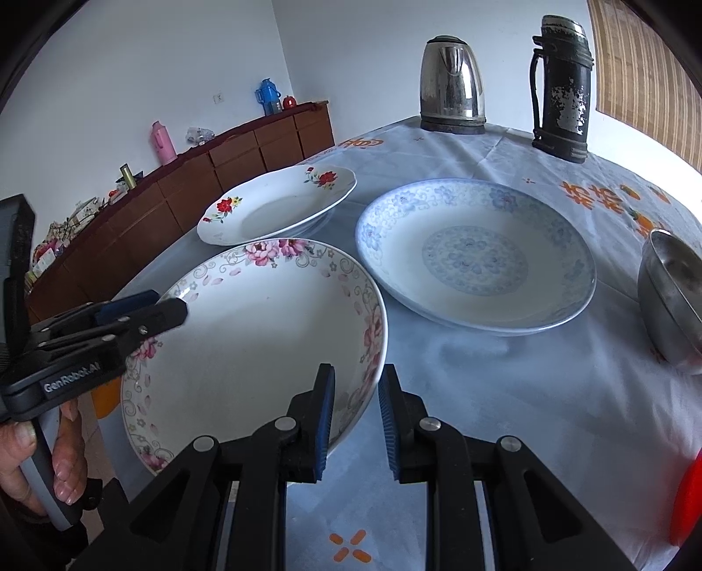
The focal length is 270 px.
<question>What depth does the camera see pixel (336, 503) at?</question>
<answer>Looks like 9.8 centimetres.</answer>
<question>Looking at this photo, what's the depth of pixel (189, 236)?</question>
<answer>30.0 centimetres, roughly.</answer>
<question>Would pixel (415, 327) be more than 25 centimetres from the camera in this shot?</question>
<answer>Nope.</answer>
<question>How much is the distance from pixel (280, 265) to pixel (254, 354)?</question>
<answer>Roughly 6.8 centimetres in a straight line.</answer>
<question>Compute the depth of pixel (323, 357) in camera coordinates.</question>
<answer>Roughly 14.7 centimetres from the viewpoint.</answer>
